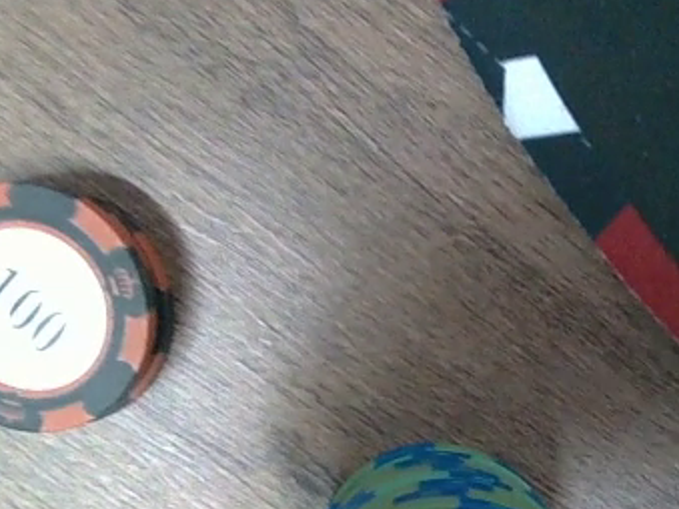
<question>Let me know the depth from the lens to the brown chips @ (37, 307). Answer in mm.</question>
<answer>127mm</answer>
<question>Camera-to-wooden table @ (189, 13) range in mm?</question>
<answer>128mm</answer>
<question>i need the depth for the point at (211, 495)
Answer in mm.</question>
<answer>136mm</answer>
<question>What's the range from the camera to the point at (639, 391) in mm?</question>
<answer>121mm</answer>
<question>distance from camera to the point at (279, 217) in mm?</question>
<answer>129mm</answer>
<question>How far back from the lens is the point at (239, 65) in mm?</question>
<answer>128mm</answer>
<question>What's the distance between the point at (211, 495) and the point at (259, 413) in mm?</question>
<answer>18mm</answer>
